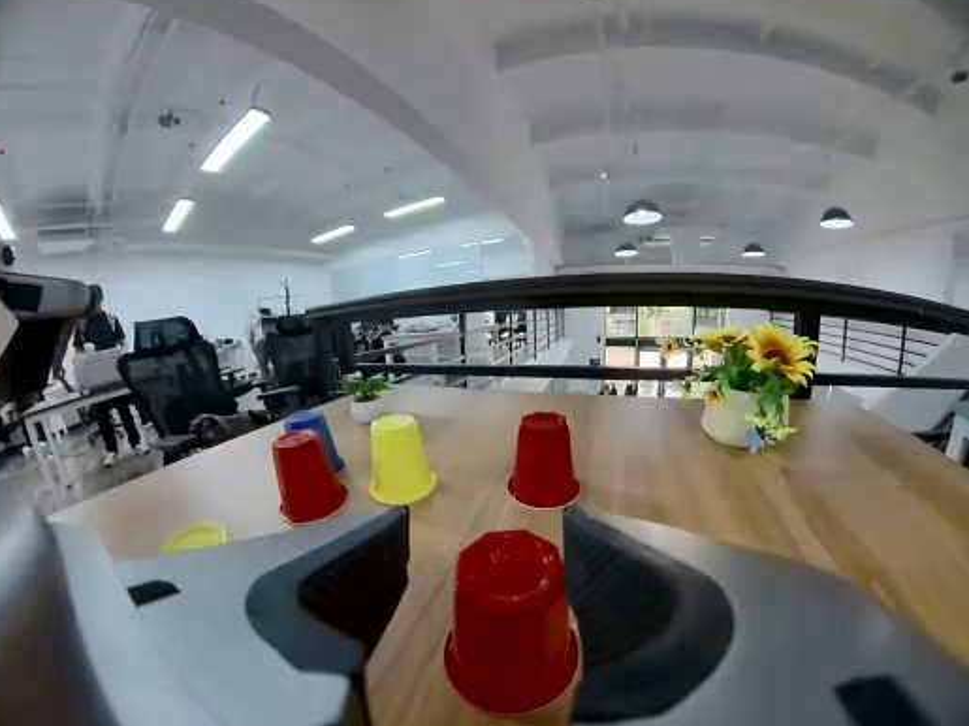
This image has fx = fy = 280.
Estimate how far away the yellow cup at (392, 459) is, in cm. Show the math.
Actual size ≈ 5.6 cm
Edge pixels: (371, 459), (426, 459)
Size in pixels = 426 − 371 = 55 px
Distance from the camera = focal length × actual size / size in pixels = 280 × 5.6 / 55 = 28.5 cm
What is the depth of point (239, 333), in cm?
447.0
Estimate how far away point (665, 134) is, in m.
2.886
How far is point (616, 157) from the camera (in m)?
3.616
